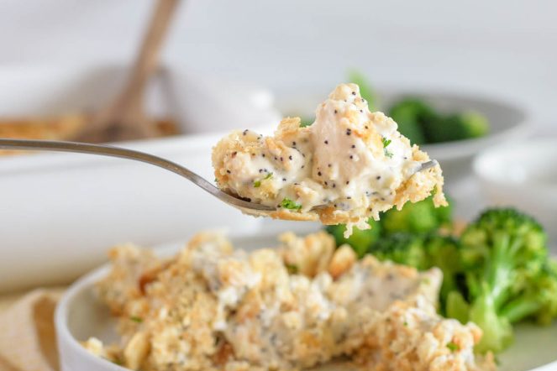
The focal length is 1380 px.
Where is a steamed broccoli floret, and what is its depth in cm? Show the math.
Location: (499, 269)
Endpoints: (484, 351), (511, 210)
Size in the image = sqrt((511 - 484)^2 + (351 - 210)^2) = 144 px
Physical size: about 6.2 cm
Distance from the camera = focal length * physical size / size in the image = 1380 * 6.2 / 144 = 59.4 cm
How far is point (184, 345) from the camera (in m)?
0.537
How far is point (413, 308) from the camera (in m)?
0.535
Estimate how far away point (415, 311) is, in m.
0.533
